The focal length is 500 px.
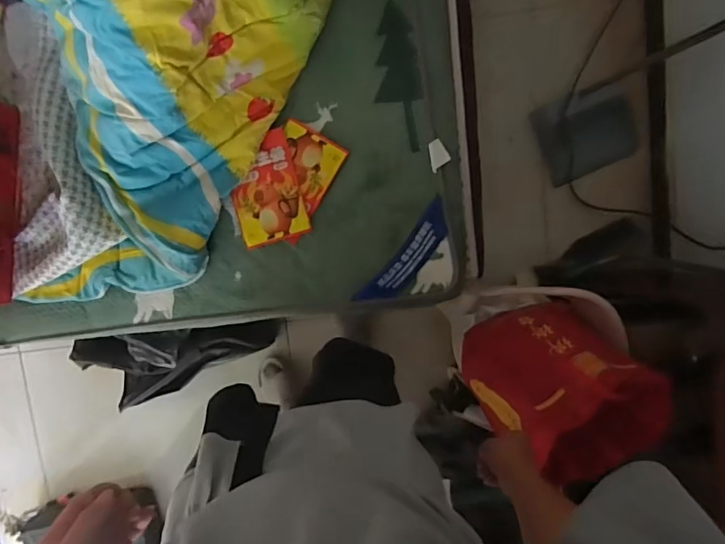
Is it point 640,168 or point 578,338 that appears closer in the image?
point 578,338

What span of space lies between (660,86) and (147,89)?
4.312ft

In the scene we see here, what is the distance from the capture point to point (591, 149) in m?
1.373

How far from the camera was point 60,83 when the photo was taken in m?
0.899

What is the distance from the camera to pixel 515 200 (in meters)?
1.485

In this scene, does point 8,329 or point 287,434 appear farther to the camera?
point 8,329

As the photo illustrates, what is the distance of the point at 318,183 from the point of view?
100.4 cm

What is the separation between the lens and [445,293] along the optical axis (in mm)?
1022

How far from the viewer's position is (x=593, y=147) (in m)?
1.372

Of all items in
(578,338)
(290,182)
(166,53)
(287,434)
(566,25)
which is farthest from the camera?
(566,25)

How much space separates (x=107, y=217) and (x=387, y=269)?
0.545 metres

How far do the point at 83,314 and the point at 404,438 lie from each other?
0.752 m

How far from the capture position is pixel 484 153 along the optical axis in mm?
1485

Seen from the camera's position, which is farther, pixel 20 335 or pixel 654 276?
pixel 654 276

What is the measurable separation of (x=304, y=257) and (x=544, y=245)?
0.804 meters

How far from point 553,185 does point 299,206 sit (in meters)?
0.813

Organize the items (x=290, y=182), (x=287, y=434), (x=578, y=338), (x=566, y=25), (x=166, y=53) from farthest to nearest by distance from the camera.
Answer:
(x=566, y=25), (x=578, y=338), (x=290, y=182), (x=166, y=53), (x=287, y=434)

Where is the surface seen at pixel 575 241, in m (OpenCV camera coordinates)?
(0.613, -0.087, 1.433)

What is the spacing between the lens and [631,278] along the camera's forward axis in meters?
1.316

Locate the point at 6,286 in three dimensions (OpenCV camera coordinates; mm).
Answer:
(-722, 30, 1009)

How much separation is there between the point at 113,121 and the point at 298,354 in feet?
2.809

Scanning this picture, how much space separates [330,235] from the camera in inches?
39.41

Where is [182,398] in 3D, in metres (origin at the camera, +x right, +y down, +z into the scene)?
(-0.681, 0.480, 1.884)
